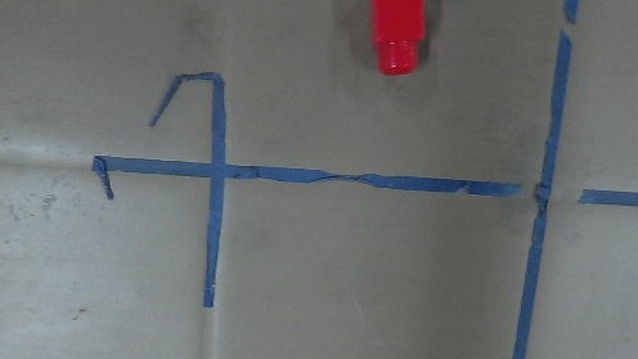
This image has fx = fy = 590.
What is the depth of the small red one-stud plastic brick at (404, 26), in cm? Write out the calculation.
Physical size ~ 3.2 cm
Endpoints: (373, 28), (423, 26)
Apparent size = sqrt((423 - 373)**2 + (28 - 26)**2) = 50 px
Distance = focal length * physical size / apparent size = 590 * 3.2 / 50 = 37.8 cm
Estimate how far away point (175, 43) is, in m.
0.41
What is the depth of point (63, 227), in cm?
42.8
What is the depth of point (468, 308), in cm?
45.3
